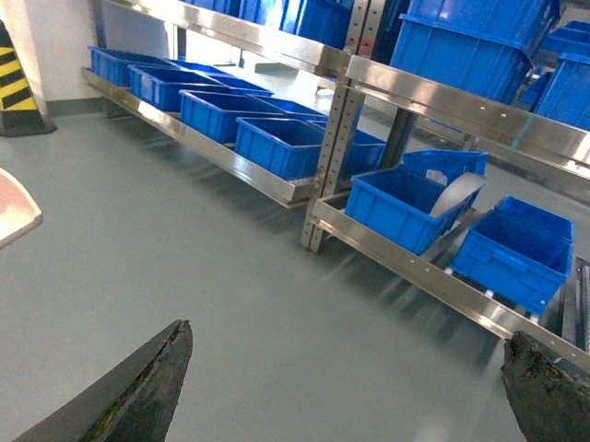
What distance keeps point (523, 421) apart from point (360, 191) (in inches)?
51.26

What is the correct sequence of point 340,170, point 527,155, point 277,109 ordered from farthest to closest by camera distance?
point 277,109
point 340,170
point 527,155

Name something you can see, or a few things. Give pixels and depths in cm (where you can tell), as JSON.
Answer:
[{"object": "steel rack", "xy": [415, 267], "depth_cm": 130.1}, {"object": "tray", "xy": [14, 216]}, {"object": "grey floor", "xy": [185, 250]}]

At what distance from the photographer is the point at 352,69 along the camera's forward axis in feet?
4.015

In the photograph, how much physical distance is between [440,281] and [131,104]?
1.966 metres

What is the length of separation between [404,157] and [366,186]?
55.6 cm

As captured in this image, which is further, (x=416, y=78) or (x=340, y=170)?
(x=340, y=170)

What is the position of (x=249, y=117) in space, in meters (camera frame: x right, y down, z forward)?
(-0.270, -0.557, 1.859)

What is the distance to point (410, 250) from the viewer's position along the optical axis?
4.297ft

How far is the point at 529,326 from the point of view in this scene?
111.2 cm

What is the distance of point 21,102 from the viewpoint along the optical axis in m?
2.183

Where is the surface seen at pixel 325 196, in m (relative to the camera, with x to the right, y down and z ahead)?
(0.099, -0.138, 1.623)

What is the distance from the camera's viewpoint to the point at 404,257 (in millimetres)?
1317

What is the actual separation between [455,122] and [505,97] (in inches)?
7.46

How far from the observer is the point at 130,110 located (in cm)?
220.2

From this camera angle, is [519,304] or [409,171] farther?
[409,171]

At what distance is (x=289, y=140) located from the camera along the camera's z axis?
6.600 ft

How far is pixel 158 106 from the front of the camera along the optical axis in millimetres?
2026
